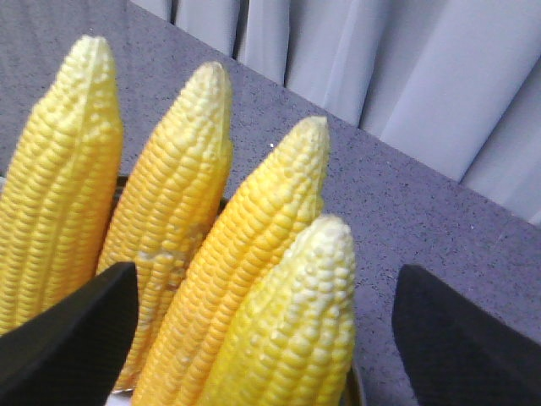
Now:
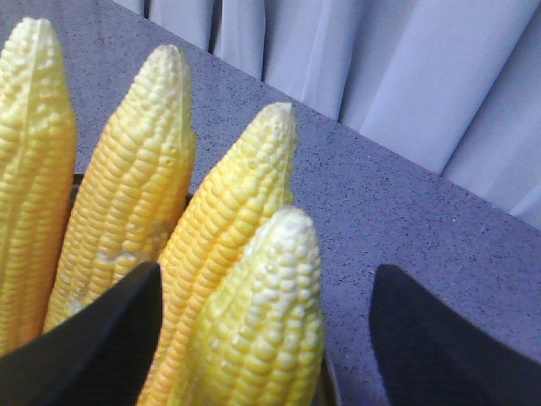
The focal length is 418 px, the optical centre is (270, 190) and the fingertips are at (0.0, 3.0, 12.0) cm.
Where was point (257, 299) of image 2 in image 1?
[296, 299]
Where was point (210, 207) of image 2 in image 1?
[247, 212]
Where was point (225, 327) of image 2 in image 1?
[265, 323]
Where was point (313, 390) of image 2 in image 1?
[342, 385]
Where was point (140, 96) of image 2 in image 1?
[186, 109]
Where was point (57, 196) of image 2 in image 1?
[102, 197]
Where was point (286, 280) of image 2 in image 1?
[324, 282]
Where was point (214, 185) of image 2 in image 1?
[251, 192]
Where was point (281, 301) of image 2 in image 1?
[318, 301]
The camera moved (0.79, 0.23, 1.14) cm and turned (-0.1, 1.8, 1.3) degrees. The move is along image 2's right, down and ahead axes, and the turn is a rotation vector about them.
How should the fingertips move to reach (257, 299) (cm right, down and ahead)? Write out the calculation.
Same point in image 1: (296, 299)
Lens distortion: small
Corrected for the turn = (296, 299) rotated by (0.1, -1.8, -1.3) degrees = (285, 298)
Shift in x = 285 - 257 = 28 px
Pixels from centre = 285 - 270 = 15 px
Depth = (focal length * move right - pixels from centre * move ahead) / shift = (418 * 0.79 - 15 * 1.14) / 28 = (330.22 - 17.1) / 28 = 313.12 / 28 = 11.2 cm
Right of the camera = (x - centre x) * depth / focal length = (257 - 270) * 11.2 / 418 = -0.3 cm
Down from the camera = (y - centre y) * depth / focal length = (299 - 190) * 11.2 / 418 = 2.9 cm
From the fingertips = (right, down, depth) - fingertips = (-0.3, 2.9, 11.2) - (0.0, 3.0, 12.0) = (-0.3, -0.1, -0.8) cm
Would the fingertips close on that exact spot? yes
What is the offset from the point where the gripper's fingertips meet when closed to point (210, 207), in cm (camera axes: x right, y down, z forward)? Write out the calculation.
Same point in image 1: (247, 212)
Lens distortion: small
Corrected for the turn = (247, 212) rotated by (0.1, -1.8, -1.3) degrees = (234, 212)
Shift in x = 234 - 210 = 24 px
Pixels from centre = 234 - 270 = -36 px
Depth = (focal length * move right - pixels from centre * move ahead) / shift = (418 * 0.79 - (-36) * 1.14) / 24 = (330.22 - (-41.04)) / 24 = 371.26 / 24 = 15.5 cm
Right of the camera = (x - centre x) * depth / focal length = (210 - 270) * 15.5 / 418 = -2.2 cm
Down from the camera = (y - centre y) * depth / focal length = (207 - 190) * 15.5 / 418 = 0.6 cm
From the fingertips = (right, down, depth) - fingertips = (-2.2, 0.6, 15.5) - (0.0, 3.0, 12.0) = (-2.2, -2.4, 3.5) cm
Would the fingertips close on that exact spot? no
